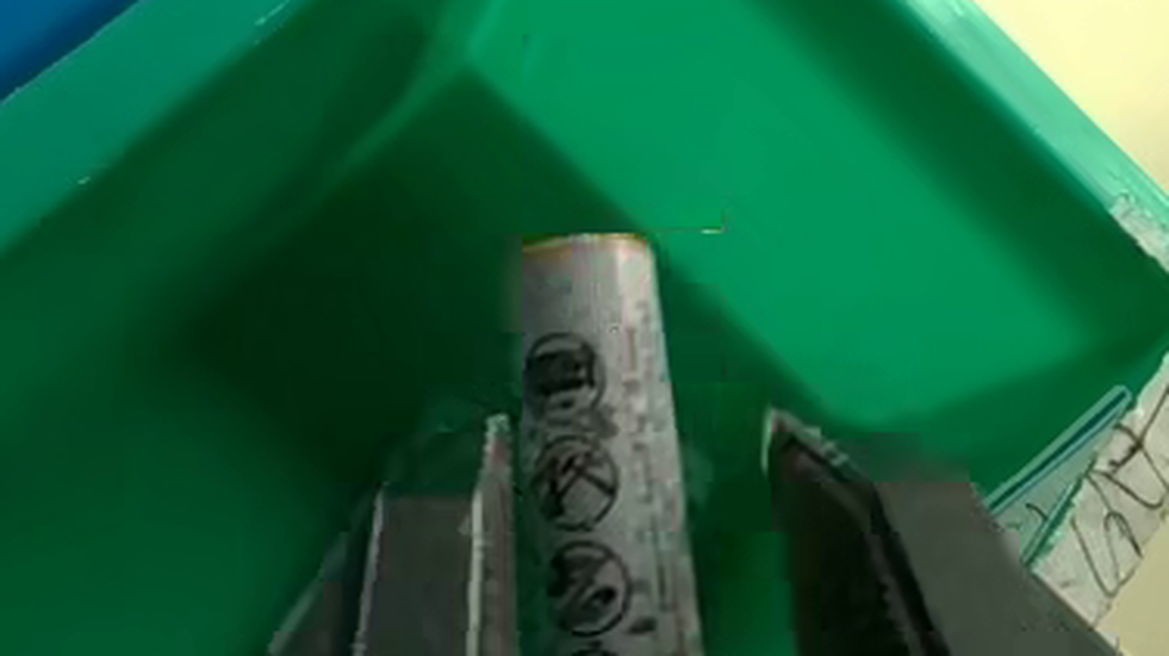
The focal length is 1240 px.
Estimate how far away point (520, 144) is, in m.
0.213
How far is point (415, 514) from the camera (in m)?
0.075
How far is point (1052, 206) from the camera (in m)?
0.165
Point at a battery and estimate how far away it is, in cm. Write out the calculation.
Location: (604, 523)
Edges: (536, 531), (684, 513)
Size in pixels = √((684 − 536)² + (531 − 513)²) = 149 px
True size ≈ 1.6 cm
Distance = focal length × true size ÷ size in pixels = 1240 × 1.6 ÷ 149 = 13.3 cm
